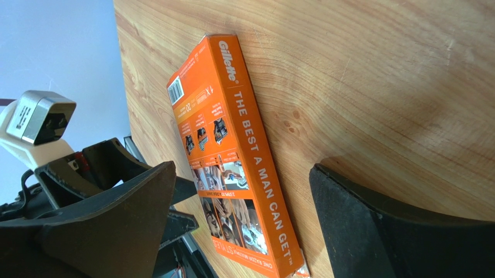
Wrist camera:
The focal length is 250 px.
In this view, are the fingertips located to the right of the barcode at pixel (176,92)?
Yes

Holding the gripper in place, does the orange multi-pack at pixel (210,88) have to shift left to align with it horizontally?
No

